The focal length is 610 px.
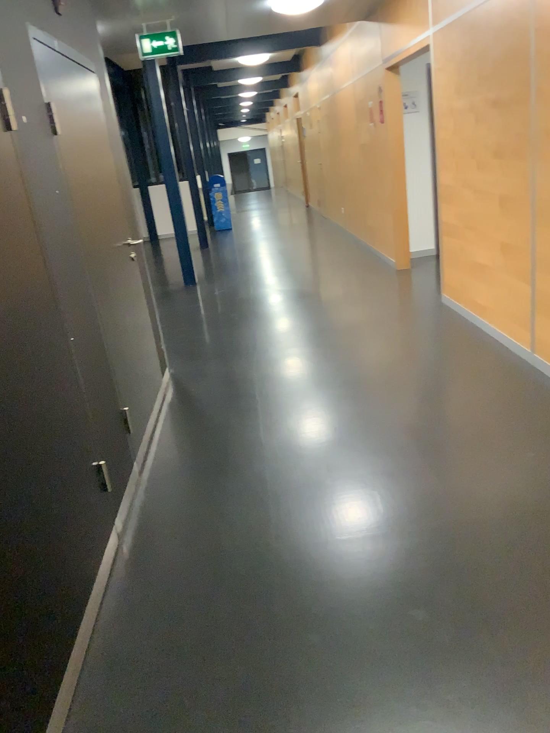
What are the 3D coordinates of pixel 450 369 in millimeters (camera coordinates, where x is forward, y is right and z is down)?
(3693, 1067, 66)

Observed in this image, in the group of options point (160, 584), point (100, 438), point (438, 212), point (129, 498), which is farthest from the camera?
point (438, 212)

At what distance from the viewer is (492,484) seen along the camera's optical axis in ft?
8.16

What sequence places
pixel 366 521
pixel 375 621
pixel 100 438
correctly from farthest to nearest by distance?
pixel 100 438 → pixel 366 521 → pixel 375 621

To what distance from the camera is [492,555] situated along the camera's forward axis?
2.08 metres

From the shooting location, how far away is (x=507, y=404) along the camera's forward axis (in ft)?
10.3

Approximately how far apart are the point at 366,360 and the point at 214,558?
2.06m

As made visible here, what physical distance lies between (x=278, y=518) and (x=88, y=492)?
0.75 metres

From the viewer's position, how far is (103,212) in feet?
10.5

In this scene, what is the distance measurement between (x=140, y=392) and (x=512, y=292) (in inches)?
90.7

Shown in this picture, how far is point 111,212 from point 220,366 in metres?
1.40

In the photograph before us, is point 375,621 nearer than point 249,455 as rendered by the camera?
Yes

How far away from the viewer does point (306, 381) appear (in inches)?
151

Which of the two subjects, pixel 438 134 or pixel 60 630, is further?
pixel 438 134

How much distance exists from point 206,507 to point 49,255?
48.0 inches

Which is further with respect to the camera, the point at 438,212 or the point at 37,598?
the point at 438,212

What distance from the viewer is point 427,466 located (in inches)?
106

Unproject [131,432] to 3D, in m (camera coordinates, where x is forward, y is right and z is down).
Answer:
(3.34, -0.78, 0.41)

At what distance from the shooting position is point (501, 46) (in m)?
3.32

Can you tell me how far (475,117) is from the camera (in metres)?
3.82

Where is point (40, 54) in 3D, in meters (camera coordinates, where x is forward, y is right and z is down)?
(2.45, -0.94, -1.22)

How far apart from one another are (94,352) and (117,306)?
581 mm

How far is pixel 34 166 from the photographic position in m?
2.22
